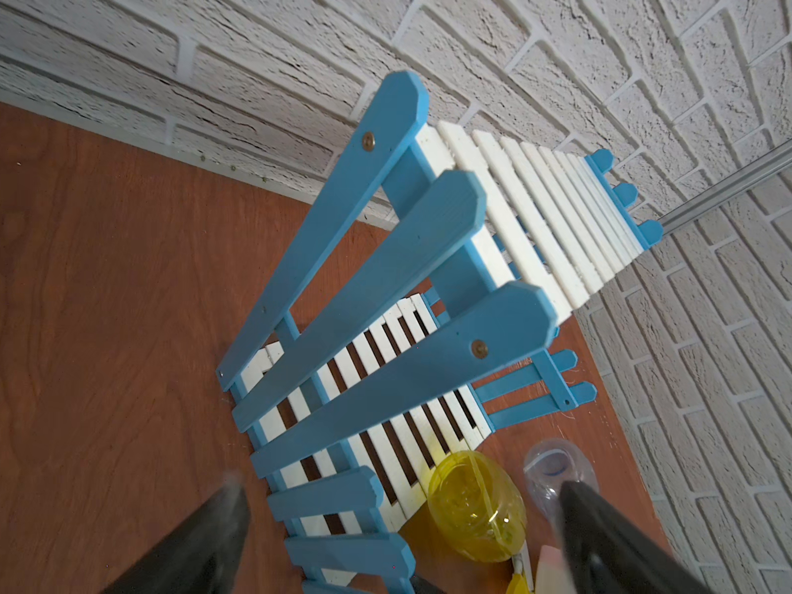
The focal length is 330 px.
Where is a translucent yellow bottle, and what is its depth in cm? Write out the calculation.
Location: (477, 506)
Opposite edges: (442, 533), (513, 483)
Apparent size = sqrt((513 - 442)^2 + (533 - 483)^2) = 87 px
Real size: about 8.8 cm
Depth = focal length * real size / apparent size = 330 * 8.8 / 87 = 33.4 cm
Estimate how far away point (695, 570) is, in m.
0.657
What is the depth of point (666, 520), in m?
0.701
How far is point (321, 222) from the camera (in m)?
0.154
